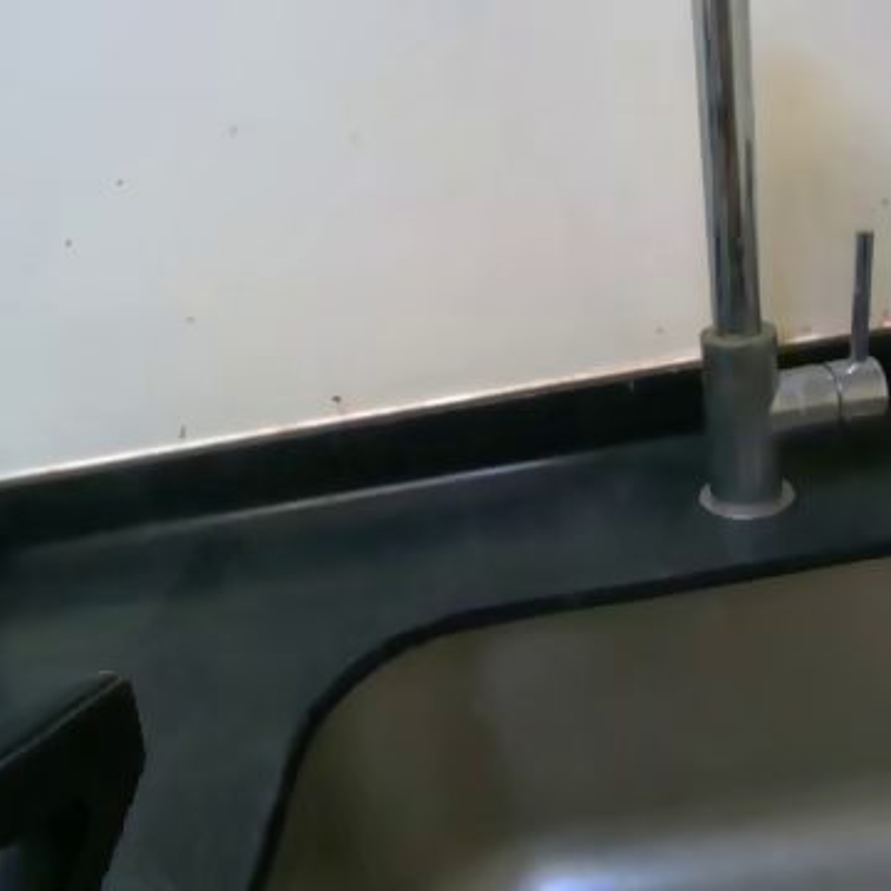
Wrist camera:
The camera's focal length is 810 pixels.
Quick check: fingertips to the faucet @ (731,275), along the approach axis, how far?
approx. 12.5 in
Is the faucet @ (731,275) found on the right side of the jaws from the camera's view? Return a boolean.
true
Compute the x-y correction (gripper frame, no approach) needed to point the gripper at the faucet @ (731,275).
right: 3.6 in; down: 1.3 in
